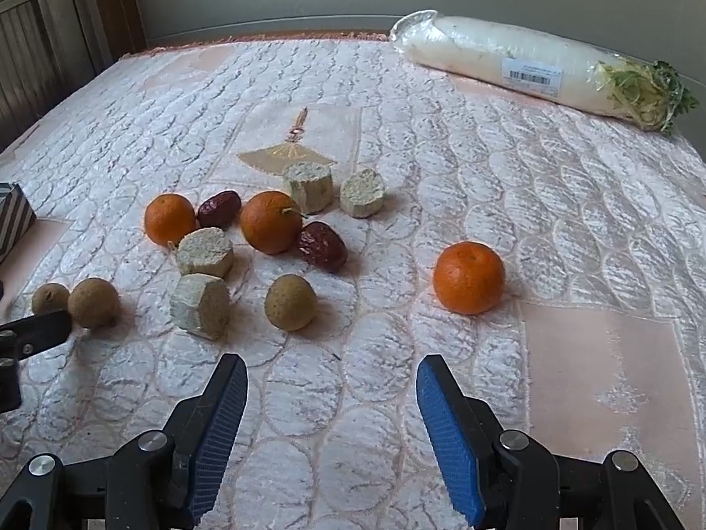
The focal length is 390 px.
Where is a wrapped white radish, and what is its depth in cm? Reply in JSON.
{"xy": [526, 63], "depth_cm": 30.4}
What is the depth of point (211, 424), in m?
0.082
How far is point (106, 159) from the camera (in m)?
0.307
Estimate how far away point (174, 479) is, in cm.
6.5
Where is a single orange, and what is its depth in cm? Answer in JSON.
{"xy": [469, 277], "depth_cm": 16.0}
